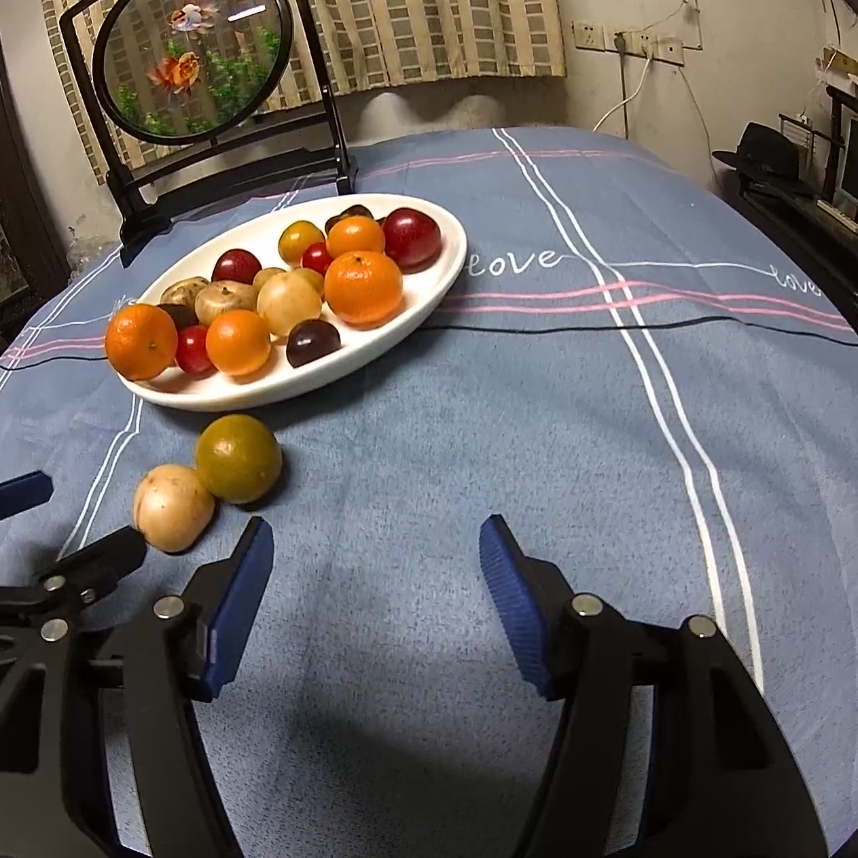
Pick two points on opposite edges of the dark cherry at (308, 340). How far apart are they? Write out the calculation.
Real span: about 2.8 cm
Endpoints: (286, 350), (337, 329)
Apparent span = sqrt((337 - 286)^2 + (350 - 329)^2) = 55 px
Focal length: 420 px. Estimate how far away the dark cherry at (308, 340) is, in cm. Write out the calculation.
Depth = focal length * real span / apparent span = 420 * 2.8 / 55 = 21.4 cm
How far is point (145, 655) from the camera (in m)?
0.06
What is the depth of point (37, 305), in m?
1.22
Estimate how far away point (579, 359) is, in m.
0.20
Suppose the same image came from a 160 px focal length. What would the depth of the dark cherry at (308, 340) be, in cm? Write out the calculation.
Depth = focal length * real span / apparent span = 160 * 2.8 / 55 = 8.1 cm
